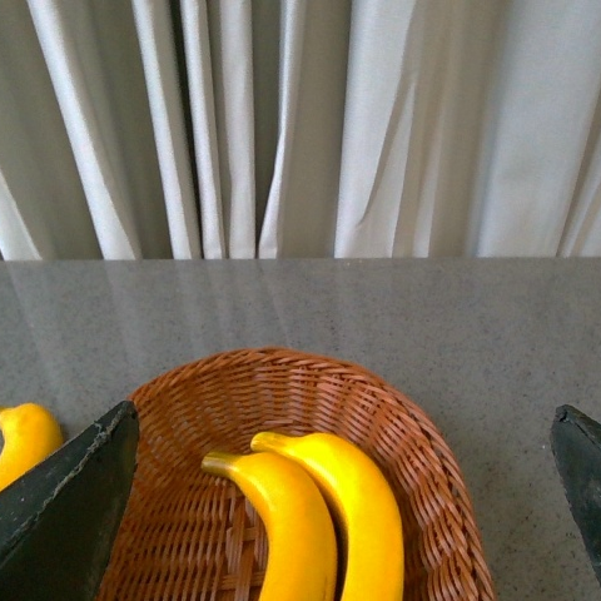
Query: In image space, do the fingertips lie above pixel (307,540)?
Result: yes
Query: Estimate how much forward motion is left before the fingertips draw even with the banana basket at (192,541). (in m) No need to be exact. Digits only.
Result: 0.12
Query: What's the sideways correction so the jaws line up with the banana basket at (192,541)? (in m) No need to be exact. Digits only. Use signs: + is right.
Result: -0.08
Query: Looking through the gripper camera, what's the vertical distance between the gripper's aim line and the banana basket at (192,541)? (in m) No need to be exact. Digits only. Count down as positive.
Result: +0.22
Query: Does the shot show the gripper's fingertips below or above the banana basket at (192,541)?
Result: above
